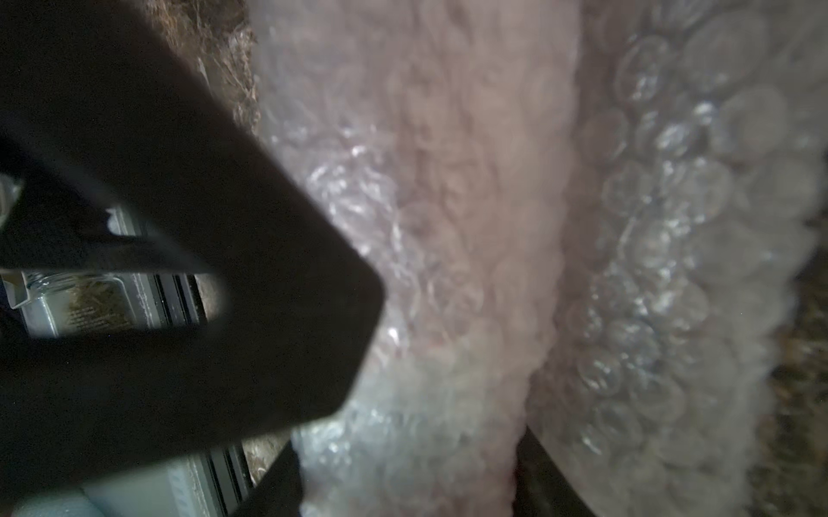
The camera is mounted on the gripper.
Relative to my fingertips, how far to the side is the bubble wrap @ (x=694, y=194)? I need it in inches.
2.6 inches right, more or less.
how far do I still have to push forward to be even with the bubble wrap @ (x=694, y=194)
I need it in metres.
Approx. 0.006 metres.
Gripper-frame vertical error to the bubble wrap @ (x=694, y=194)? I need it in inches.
The gripper should go 2.7 inches up.
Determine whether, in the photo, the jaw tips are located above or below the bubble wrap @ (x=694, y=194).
The jaw tips appear below the bubble wrap @ (x=694, y=194) in the photo.
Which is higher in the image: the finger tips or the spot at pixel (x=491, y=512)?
In the image, the finger tips appear higher than the spot at pixel (x=491, y=512).
